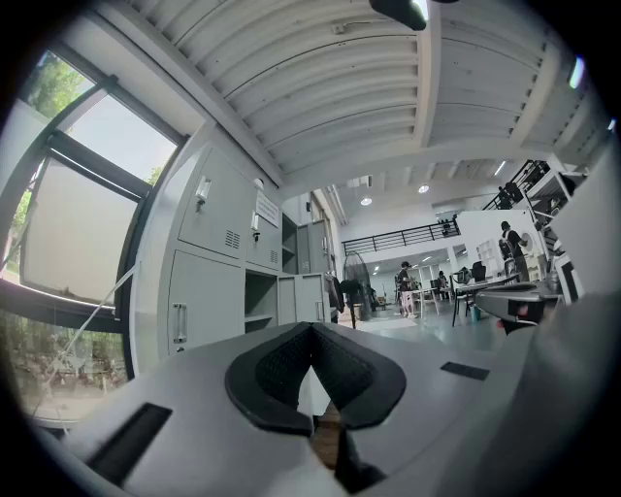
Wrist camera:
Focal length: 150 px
Prompt: Taking depth into account, what's the distance between the point at (x=269, y=355) and the point at (x=401, y=304)? Report lengths in centimetres.
Response: approx. 481.5 cm

Prompt: Please give distance of the point at (x=433, y=191) from the point at (x=383, y=348). Report lengths in centimetres.
Response: approx. 787.8 cm

Prompt: Do you think the point at (x=302, y=231) or the point at (x=383, y=348) is closer to the camera?
Response: the point at (x=383, y=348)

